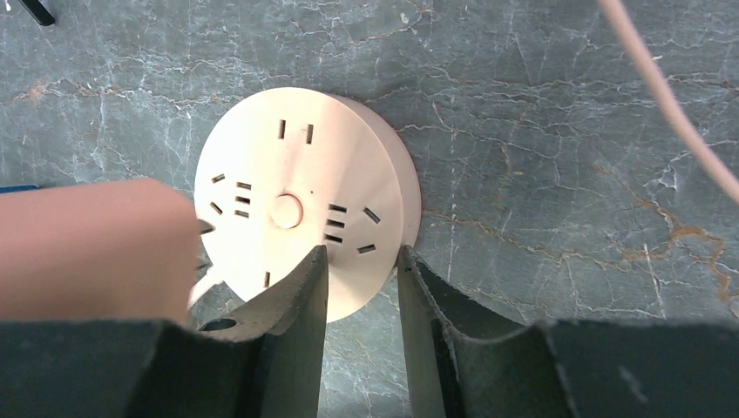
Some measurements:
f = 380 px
**Is the surface at [131, 31] at less than 6 inches from the camera? (yes/no)**
No.

**What's the z-distance of the surface at [440, 219] from the camera?**
Approximately 6.5 inches.

**Which is at less depth: the surface at [17, 169] or the surface at [432, 71]?**
The surface at [432, 71].

**I want the one farther from the camera, the surface at [82, 162] or the surface at [525, 307].**
The surface at [82, 162].

**What distance is the surface at [380, 80] from the camera at?**
Approximately 6.5 inches.

